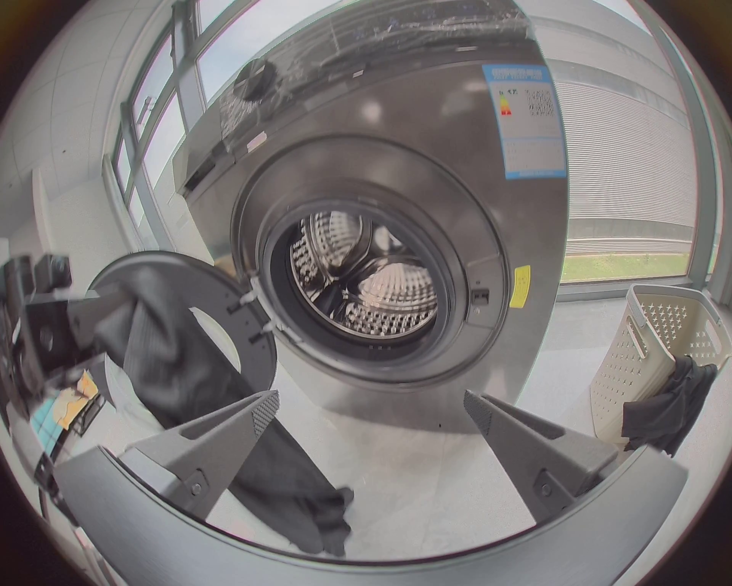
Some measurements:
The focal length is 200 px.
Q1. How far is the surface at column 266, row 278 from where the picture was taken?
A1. Around 0.335 meters.

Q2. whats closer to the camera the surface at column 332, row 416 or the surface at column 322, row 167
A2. Should be the surface at column 322, row 167.

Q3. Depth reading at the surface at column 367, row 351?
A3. 0.415 meters.

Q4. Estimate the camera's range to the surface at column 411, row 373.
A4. Roughly 0.359 meters from the viewpoint.

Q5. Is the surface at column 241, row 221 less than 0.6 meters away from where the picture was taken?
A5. Yep.

